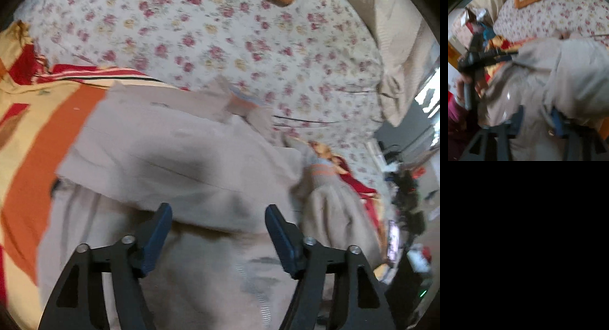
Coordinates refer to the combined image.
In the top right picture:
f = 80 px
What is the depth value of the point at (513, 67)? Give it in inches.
11.6 in
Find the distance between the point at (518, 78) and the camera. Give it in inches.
8.9 in
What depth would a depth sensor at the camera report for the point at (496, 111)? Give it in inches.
7.9 in
